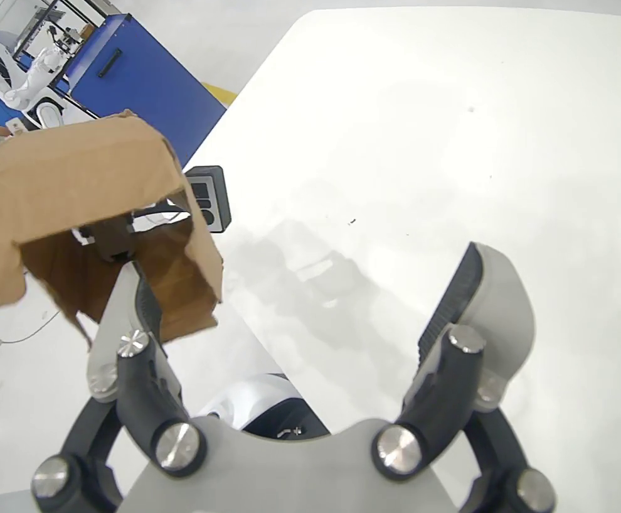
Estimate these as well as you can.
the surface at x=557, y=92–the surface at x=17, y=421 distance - 3153 mm.
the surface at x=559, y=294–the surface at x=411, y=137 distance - 257 mm.
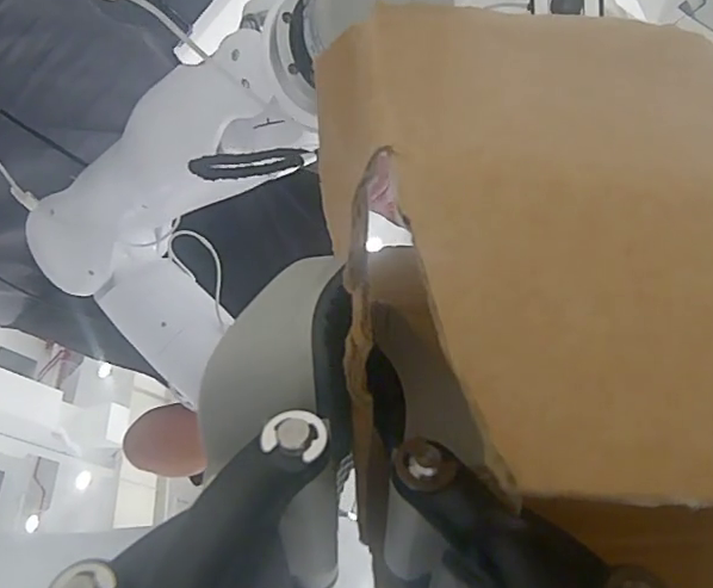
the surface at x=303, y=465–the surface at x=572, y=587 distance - 40 mm.
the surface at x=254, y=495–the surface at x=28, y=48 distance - 783 mm.
